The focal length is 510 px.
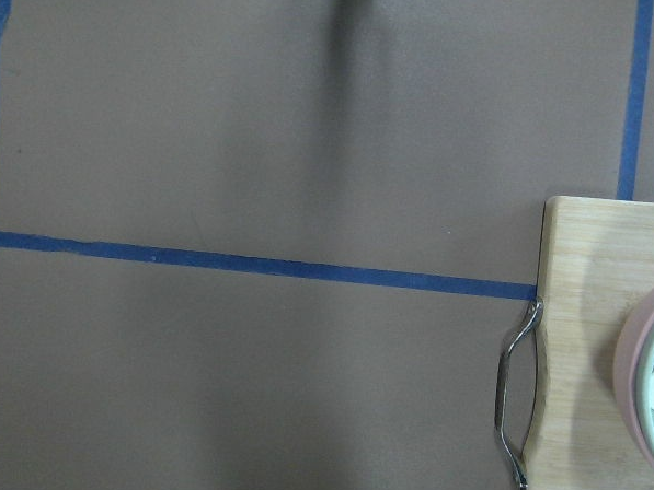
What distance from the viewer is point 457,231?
1.031 feet

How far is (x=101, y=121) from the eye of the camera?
1.062ft

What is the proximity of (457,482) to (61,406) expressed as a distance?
0.255 m

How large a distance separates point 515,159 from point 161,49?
232mm

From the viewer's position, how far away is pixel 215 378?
1.053 ft

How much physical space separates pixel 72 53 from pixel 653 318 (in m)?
0.364

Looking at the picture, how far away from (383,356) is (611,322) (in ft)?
0.446

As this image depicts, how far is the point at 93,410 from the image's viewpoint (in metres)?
0.325

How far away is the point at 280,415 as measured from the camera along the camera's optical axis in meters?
0.319

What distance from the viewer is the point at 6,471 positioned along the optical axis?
327 millimetres

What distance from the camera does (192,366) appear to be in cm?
32.2

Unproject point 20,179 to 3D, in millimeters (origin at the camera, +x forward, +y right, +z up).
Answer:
(326, -195, 41)

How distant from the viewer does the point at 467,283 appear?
31.3 centimetres

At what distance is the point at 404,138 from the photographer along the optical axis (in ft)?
1.036

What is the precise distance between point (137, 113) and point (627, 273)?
314mm

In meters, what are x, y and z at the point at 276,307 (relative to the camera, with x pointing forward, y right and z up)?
(0.319, -0.032, -0.040)

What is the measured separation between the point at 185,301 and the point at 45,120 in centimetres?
14.5

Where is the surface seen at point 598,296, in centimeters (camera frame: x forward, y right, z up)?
(29.5, 16.0, -3.1)
